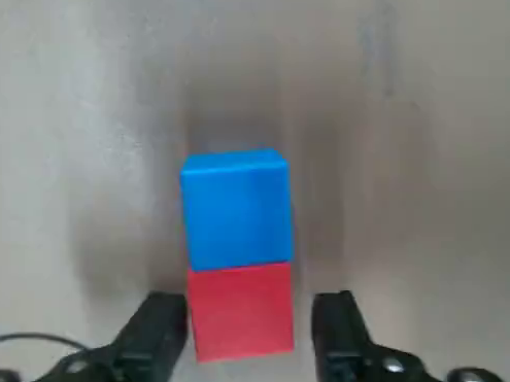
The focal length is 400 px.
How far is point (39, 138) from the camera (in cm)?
15.0
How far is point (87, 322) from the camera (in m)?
0.17
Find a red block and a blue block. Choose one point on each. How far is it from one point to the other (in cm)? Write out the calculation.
Red block: at (242, 312), depth: about 13.7 cm
Blue block: at (236, 207), depth: about 12.8 cm
Offset in the image plane: about 3.7 cm
Depth offset = 13.7 - 12.8 = 0.9 cm
Total distance = sqrt(offset in the image plane^2 + depth offset^2) = sqrt(3.7^2 + 0.9^2) = 3.8 cm
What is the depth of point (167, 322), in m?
0.12
